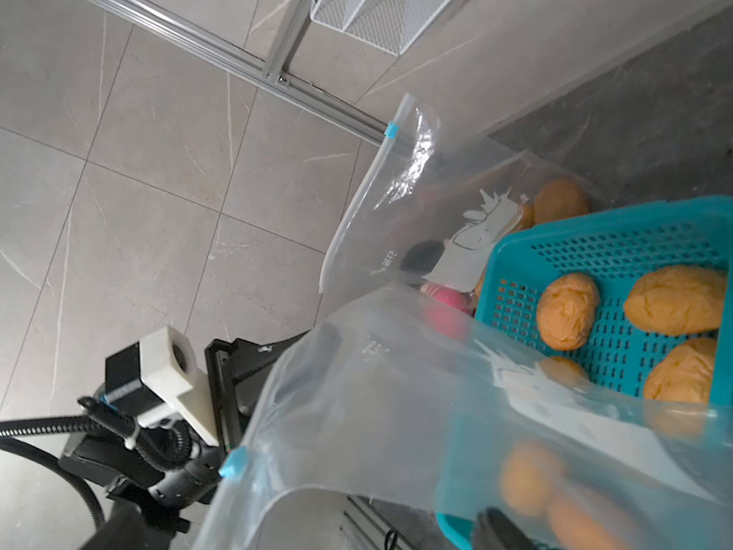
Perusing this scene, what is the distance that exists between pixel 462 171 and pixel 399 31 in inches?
8.72

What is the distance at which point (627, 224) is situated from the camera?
0.419 m

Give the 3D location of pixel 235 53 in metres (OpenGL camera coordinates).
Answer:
(-0.268, 0.417, -0.822)

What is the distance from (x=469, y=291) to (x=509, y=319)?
0.063m

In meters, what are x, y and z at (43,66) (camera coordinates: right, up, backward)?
(-0.584, 0.352, -0.691)

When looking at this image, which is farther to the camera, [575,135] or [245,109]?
[245,109]

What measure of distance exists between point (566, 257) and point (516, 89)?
1.181 feet

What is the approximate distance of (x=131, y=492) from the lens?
0.297 m

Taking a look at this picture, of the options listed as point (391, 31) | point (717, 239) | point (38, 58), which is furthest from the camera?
point (38, 58)

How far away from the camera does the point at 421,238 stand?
537mm

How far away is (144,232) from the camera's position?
29.23 inches

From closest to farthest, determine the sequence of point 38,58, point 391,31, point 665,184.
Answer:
1. point 665,184
2. point 391,31
3. point 38,58

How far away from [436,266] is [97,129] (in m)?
0.657

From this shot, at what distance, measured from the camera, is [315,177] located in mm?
900

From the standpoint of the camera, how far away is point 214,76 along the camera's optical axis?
823mm

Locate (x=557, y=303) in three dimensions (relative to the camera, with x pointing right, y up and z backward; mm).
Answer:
(220, -32, -518)

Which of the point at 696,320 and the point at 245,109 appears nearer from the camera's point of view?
the point at 696,320

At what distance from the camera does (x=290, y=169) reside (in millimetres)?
876

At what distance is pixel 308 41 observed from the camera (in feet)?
2.480

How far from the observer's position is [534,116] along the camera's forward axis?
74.0cm

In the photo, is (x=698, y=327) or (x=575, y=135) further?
(x=575, y=135)

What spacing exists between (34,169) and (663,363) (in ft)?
3.038

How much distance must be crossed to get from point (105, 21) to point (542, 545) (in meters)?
0.980
